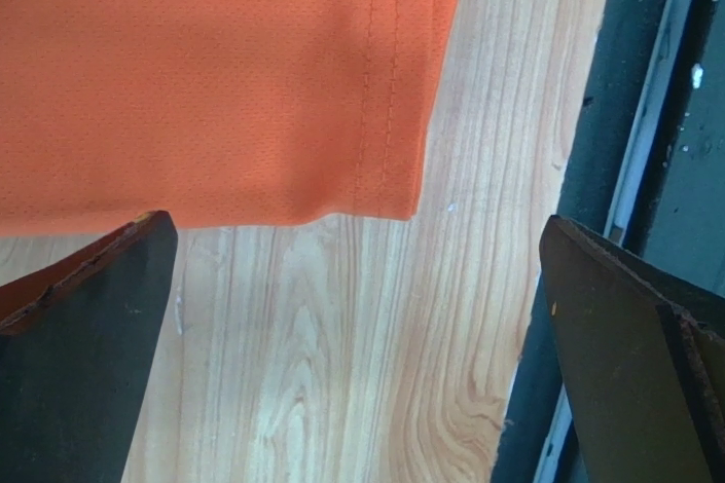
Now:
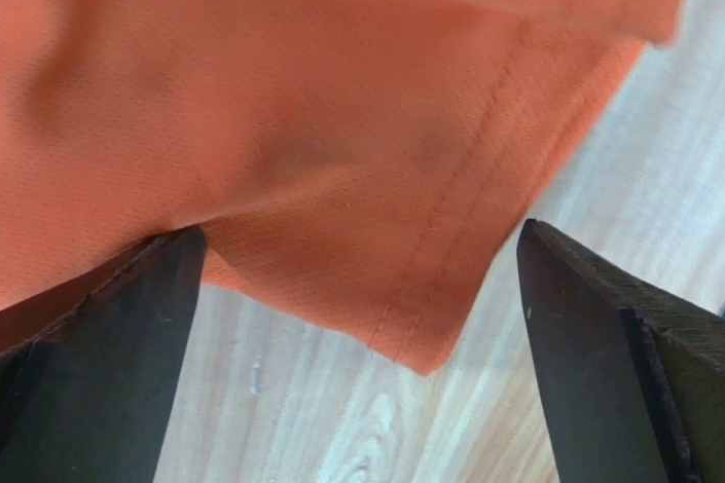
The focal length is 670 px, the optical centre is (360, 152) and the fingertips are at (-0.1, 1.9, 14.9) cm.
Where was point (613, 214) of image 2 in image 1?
[462, 80]
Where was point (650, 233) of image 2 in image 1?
[494, 95]
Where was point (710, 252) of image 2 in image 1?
[544, 105]
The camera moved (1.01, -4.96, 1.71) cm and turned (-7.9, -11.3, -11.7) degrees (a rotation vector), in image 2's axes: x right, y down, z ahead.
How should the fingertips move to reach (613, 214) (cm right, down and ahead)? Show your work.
Same point in image 1: (462, 80)
Lens distortion: small
Without the rotation = (462, 80) rotated by (7.9, 11.3, 11.7) degrees = (630, 17)
Shift in y = 17 - 214 = -197 px
Pixels from centre = 17 - 152 = -135 px
Depth = (focal length * move down - pixels from centre * move ahead) / shift = (670 * (-4.96) - (-135) * 1.71) / (-197) = (-3323.2 - (-230.85)) / (-197) = -3092.35 / (-197) = 15.7 cm
Right of the camera = (x - centre x) * depth / focal length = (613 - 360) * 15.7 / 670 = 5.9 cm
Down from the camera = (y - centre y) * depth / focal length = (214 - 152) * 15.7 / 670 = 1.5 cm
From the fingertips = (right, down, depth) - fingertips = (5.9, 1.5, 15.7) - (-0.1, 1.9, 14.9) = (6.0, -0.4, 0.8) cm
Between the fingers? no
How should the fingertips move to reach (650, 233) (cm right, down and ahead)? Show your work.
Same point in image 1: (494, 95)
Lens distortion: small
Without the rotation = (494, 95) rotated by (7.9, 11.3, 11.7) degrees = (662, 39)
Shift in y = 39 - 233 = -194 px
Pixels from centre = 39 - 152 = -113 px
Depth = (focal length * move down - pixels from centre * move ahead) / shift = (670 * (-4.96) - (-113) * 1.71) / (-194) = (-3323.2 - (-193.23)) / (-194) = -3129.97 / (-194) = 16.1 cm
Right of the camera = (x - centre x) * depth / focal length = (650 - 360) * 16.1 / 670 = 7.0 cm
Down from the camera = (y - centre y) * depth / focal length = (233 - 152) * 16.1 / 670 = 1.9 cm
From the fingertips = (right, down, depth) - fingertips = (7.0, 1.9, 16.1) - (-0.1, 1.9, 14.9) = (7.1, 0.0, 1.2) cm
Between the fingers? no
